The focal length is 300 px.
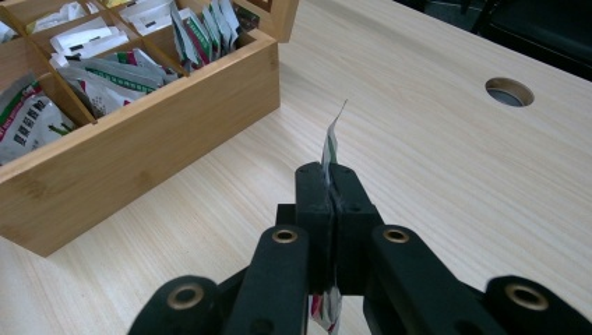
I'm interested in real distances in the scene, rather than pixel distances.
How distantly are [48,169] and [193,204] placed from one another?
0.314ft

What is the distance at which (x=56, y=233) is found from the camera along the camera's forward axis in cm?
21.1

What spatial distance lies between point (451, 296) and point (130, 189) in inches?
9.44

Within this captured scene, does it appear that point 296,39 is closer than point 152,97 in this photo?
No

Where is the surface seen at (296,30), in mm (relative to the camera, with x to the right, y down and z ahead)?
(2, -183, 403)

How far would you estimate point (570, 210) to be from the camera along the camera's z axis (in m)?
0.246

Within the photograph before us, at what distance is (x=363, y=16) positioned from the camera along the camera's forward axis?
42.9 cm

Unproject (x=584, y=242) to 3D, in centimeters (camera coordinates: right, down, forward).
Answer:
(21.9, 5.7, 22.9)

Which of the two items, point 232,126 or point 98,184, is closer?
point 98,184

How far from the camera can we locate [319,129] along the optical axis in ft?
0.968

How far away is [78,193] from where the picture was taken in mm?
204

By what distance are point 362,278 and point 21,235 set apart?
0.735ft

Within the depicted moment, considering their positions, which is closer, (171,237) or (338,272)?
(338,272)

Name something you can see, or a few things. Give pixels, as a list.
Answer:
- tea sachet (331,143)

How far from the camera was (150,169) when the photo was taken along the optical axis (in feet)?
0.778

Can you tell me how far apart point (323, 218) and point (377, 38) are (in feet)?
1.239

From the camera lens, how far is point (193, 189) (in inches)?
9.94

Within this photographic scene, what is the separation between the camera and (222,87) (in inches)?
9.48
